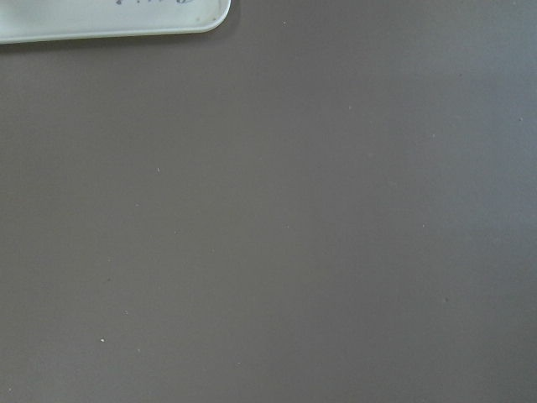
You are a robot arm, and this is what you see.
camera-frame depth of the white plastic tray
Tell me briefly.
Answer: 38.8 cm.
